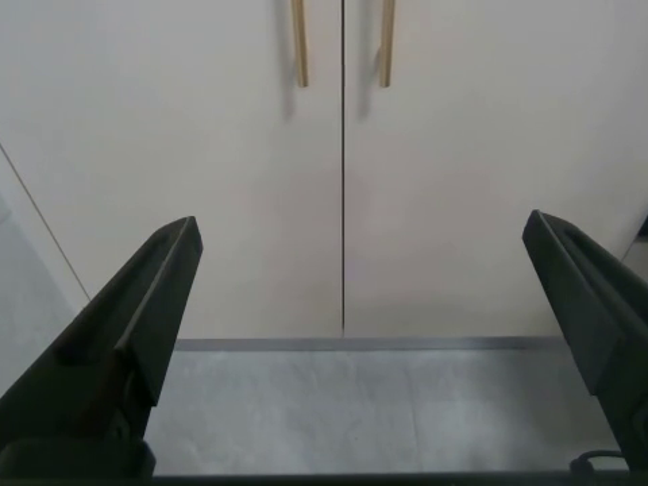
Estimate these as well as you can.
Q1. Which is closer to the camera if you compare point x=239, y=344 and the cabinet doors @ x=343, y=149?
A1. The cabinet doors @ x=343, y=149.

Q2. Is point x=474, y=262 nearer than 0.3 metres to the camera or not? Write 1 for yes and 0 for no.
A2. 0

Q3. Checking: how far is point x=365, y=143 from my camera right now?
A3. 0.519 metres.

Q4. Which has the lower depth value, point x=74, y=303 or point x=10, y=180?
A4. Point x=10, y=180.

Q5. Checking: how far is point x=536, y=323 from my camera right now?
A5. 0.751 metres.

